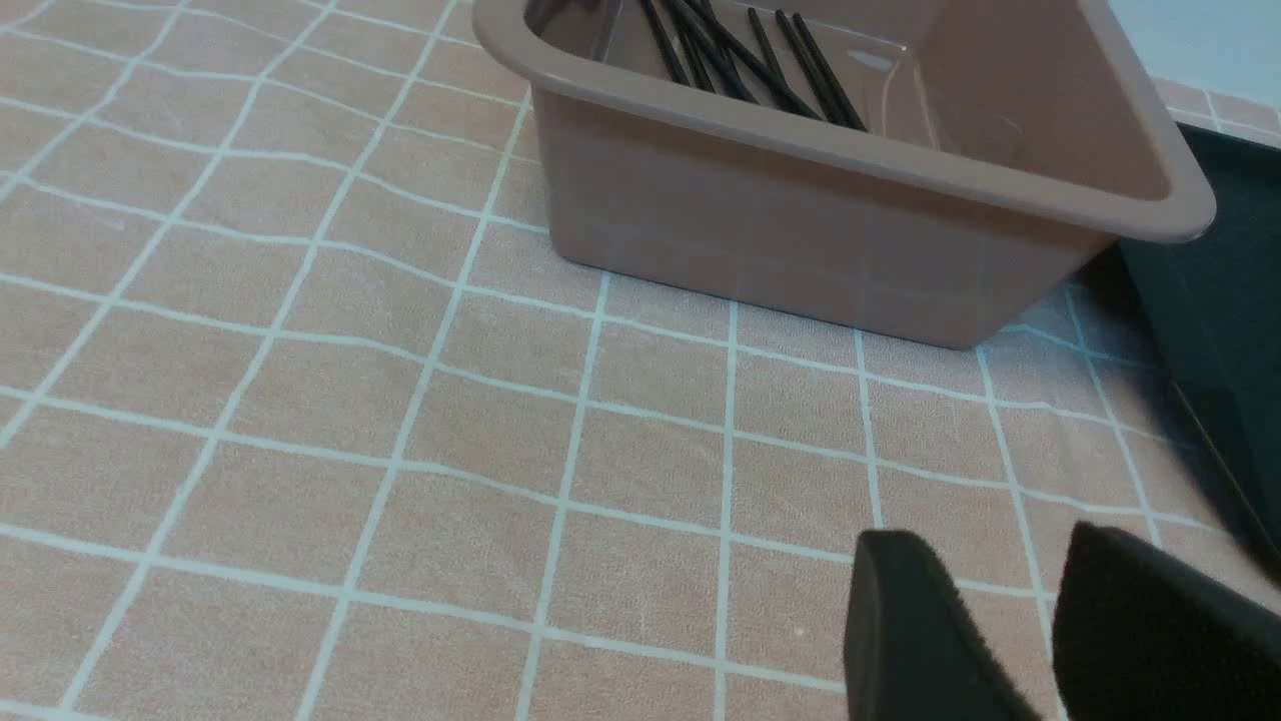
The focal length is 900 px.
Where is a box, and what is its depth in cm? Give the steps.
Location: (801, 229)
Opposite edges: (544, 174), (1203, 174)
Size in the image = 1203 - 544 = 659 px
True size ≈ 21.6 cm
Depth = focal length × true size / size in the image = 900 × 21.6 / 659 = 29.5 cm
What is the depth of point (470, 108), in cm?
38.9
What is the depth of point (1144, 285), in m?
0.384
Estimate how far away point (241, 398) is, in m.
0.267
